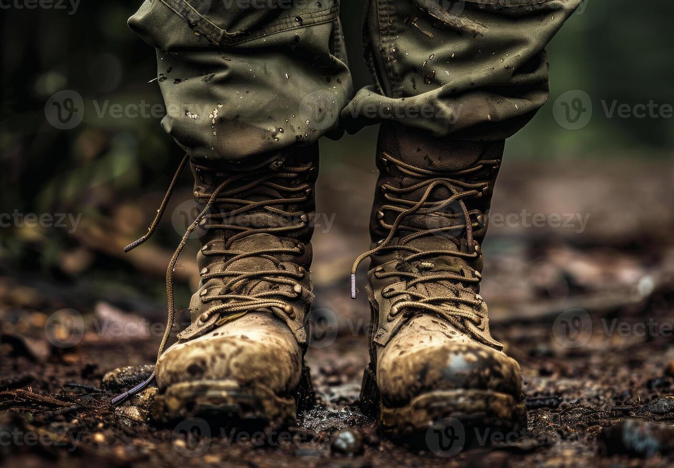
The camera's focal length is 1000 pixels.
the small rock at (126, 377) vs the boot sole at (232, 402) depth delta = 174 millimeters.
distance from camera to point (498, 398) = 672 millimeters.
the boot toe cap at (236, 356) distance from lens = 681 millimeters.
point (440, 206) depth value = 793 millimeters.
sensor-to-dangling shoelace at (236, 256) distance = 784 millimeters.
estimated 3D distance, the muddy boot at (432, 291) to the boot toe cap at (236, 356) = 171 millimeters.
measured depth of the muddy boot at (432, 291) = 769 millimeters.
